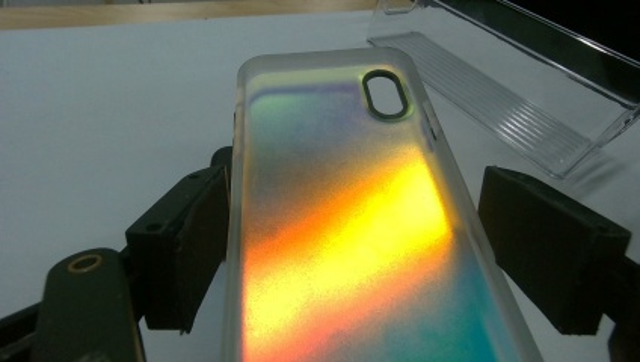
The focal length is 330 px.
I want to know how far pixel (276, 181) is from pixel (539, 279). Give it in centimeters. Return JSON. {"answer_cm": 7.0}
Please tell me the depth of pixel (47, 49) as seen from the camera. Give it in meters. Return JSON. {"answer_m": 0.266}
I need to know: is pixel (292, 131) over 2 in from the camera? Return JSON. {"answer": true}
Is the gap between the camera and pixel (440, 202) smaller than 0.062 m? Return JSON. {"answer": false}
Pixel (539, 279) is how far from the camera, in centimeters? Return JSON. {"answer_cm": 7.8}
